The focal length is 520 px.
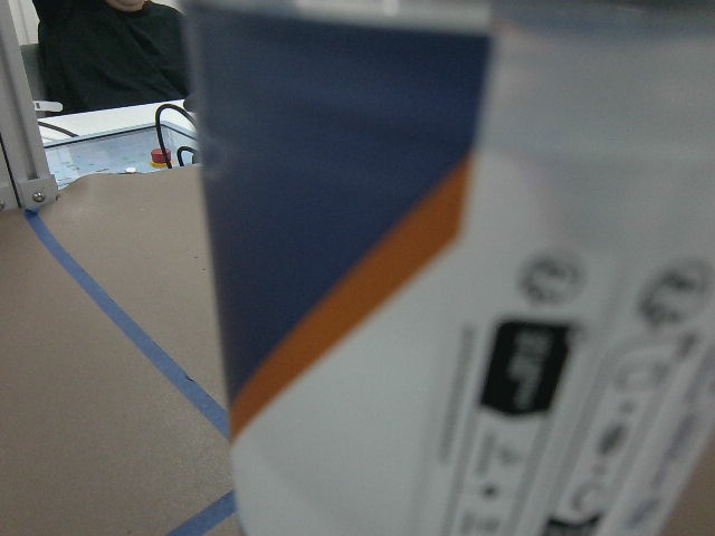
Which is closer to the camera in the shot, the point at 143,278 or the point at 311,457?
the point at 311,457

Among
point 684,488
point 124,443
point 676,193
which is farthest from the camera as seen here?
point 124,443

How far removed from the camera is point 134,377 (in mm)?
295

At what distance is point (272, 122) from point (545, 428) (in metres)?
0.08

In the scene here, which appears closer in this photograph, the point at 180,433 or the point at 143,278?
the point at 180,433

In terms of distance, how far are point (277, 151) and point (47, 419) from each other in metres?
0.23

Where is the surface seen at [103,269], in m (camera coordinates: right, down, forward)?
(-0.192, 0.000, 0.391)

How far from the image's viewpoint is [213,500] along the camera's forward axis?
0.23 m

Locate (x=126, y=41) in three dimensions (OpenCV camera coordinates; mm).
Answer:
(-602, -596, 1349)

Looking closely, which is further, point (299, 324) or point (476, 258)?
point (299, 324)

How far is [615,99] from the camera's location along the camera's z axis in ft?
0.29

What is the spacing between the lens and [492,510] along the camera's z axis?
99 mm

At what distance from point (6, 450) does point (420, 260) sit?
25.4cm

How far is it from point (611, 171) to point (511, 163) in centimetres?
1.6

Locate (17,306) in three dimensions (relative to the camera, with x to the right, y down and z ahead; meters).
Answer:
(-0.228, 0.024, 0.346)

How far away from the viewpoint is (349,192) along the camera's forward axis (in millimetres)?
99

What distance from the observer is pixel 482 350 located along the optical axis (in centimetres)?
9.0

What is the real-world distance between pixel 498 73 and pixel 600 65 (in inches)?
0.71

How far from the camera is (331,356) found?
102 millimetres

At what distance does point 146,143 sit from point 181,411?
2.331 ft

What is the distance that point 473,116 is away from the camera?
91 millimetres

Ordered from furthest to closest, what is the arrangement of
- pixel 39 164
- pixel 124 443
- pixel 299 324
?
pixel 39 164, pixel 124 443, pixel 299 324

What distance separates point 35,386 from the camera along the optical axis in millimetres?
285
